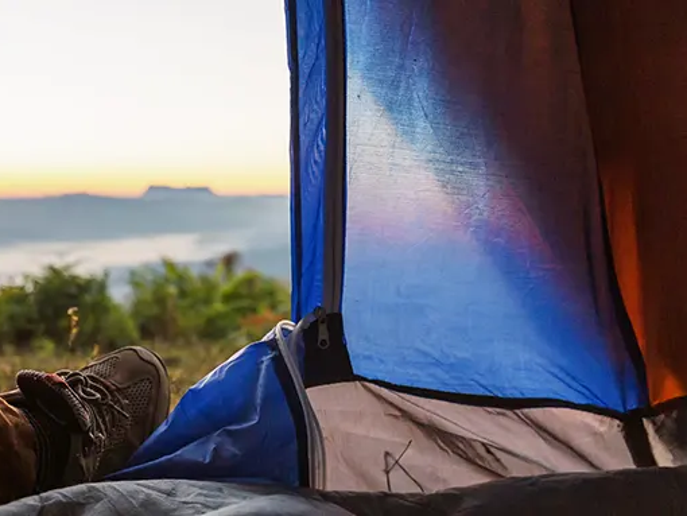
**What depth does the camera see the hiking boot seen at (93, 414) at (m)? Roughly is fine. Use a full sentence.**
Relative to the camera, the hiking boot seen at (93, 414) sits at a depth of 2.3 m.

